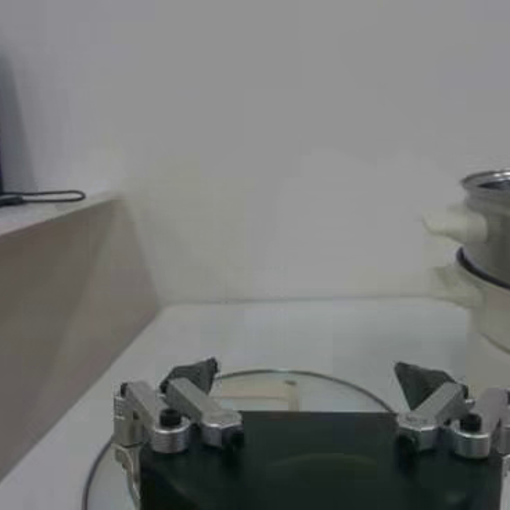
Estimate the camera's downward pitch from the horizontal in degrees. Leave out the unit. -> 16
